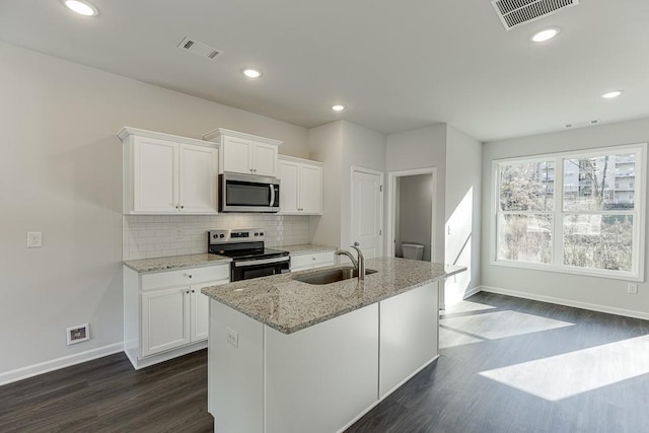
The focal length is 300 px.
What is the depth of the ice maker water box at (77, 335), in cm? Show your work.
Endpoints: (66, 337), (90, 331)
Physical span ≈ 22.3 cm
Span in the image = √((90 - 66)² + (337 - 331)²) = 25 px
Distance from the camera = focal length · physical span / span in the image = 300 · 22.3 / 25 = 267.6 cm
